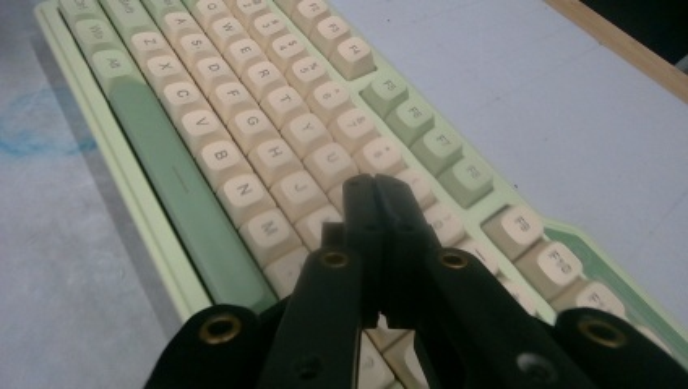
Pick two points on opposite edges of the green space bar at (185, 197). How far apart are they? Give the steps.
Actual size: about 1.7 cm
Endpoints: (165, 209), (206, 186)
Apparent size = sqrt((206 - 165)^2 + (209 - 186)^2) = 47 px
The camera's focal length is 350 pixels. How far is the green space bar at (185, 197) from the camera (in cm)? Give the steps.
Distance from the camera = focal length * actual size / apparent size = 350 * 1.7 / 47 = 12.7 cm
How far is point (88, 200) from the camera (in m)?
0.152
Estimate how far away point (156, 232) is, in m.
0.129
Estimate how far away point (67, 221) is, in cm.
14.5
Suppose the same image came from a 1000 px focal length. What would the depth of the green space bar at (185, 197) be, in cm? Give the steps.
Distance from the camera = focal length * actual size / apparent size = 1000 * 1.7 / 47 = 36.2 cm
